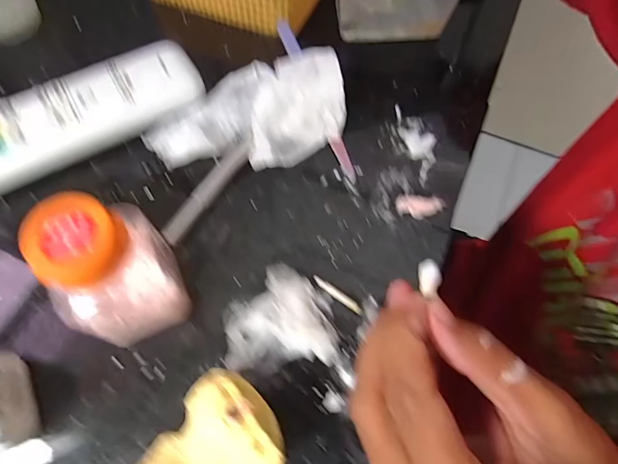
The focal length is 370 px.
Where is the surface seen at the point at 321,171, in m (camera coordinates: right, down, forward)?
(0.007, -0.036, 0.221)

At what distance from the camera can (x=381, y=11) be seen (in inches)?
12.48

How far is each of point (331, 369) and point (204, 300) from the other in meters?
0.071

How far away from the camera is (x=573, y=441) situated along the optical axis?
131 mm

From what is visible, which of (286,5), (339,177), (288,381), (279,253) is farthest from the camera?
(286,5)

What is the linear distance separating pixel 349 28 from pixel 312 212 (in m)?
0.182

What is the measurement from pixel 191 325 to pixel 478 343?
128mm

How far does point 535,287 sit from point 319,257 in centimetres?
21.7

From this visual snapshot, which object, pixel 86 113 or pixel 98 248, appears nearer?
pixel 98 248

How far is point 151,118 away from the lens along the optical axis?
219 millimetres

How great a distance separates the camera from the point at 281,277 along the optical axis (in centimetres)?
18.8

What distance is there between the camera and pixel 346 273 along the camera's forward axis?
195 millimetres

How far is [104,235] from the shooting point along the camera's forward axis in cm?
12.5

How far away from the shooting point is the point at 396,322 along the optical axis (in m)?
0.144

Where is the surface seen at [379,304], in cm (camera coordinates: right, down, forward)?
(3.5, 3.7, 18.7)

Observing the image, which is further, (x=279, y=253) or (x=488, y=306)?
(x=488, y=306)

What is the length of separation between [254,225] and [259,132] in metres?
0.057

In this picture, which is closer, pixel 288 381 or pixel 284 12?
pixel 288 381

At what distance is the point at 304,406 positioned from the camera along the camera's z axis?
16.7 cm

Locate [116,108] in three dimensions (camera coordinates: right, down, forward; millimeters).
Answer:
(-115, -74, 214)

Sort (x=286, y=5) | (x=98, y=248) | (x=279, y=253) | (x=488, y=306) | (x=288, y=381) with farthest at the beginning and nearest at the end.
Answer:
(x=488, y=306), (x=286, y=5), (x=279, y=253), (x=288, y=381), (x=98, y=248)

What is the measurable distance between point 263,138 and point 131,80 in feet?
0.292

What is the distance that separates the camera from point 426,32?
304 mm
